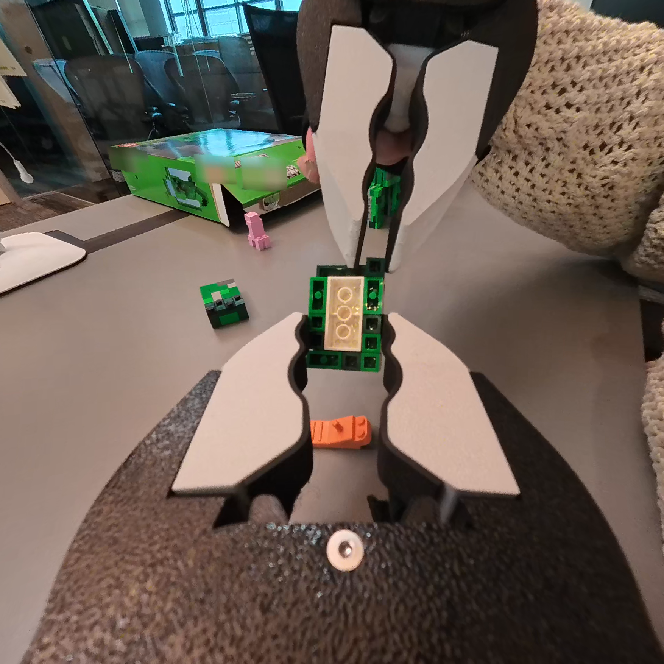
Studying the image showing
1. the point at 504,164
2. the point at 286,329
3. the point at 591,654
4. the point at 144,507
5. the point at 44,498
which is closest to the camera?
the point at 591,654

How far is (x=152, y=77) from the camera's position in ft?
9.733

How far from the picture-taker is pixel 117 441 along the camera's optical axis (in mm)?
191

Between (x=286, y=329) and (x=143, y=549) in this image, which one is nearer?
(x=143, y=549)

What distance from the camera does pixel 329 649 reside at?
3.9 centimetres

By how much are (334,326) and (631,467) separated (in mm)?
180

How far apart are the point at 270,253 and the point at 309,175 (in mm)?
179

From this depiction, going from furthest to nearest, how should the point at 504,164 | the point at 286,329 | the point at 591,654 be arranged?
the point at 504,164 → the point at 286,329 → the point at 591,654

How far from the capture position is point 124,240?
0.425 meters

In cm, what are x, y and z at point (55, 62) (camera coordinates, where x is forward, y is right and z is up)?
(260.1, -223.6, 217.7)

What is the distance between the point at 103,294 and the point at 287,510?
30.1cm

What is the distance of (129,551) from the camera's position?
0.053 meters

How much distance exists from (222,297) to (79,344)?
0.123 metres

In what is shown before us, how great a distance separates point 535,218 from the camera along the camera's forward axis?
248 mm

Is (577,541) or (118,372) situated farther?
(118,372)

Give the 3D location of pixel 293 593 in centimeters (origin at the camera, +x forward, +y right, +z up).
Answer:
(4.4, -0.6, -3.9)

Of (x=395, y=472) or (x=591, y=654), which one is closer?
(x=591, y=654)

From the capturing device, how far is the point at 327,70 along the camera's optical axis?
12.3 cm

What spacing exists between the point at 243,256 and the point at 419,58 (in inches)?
10.99

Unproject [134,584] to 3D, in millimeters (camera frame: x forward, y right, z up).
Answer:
(49, -31, -40)

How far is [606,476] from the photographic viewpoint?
0.156 m

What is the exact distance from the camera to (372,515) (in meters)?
0.150

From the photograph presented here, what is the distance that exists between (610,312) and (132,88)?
368.6 cm
